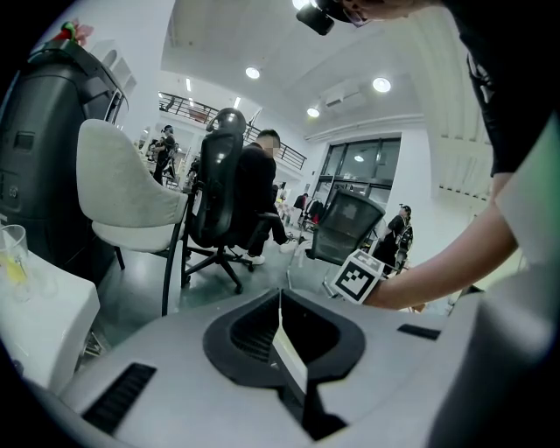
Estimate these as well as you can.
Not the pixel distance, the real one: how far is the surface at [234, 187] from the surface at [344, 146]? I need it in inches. around 248.3 inches
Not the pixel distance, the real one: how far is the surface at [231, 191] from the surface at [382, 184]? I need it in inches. around 190.6 inches
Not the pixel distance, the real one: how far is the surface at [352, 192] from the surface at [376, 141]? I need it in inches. around 207.1 inches
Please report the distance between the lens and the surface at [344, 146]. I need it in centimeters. around 506.4 centimeters
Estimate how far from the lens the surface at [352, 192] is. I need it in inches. around 35.6 inches
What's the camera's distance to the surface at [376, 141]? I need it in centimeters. around 387.9 centimeters
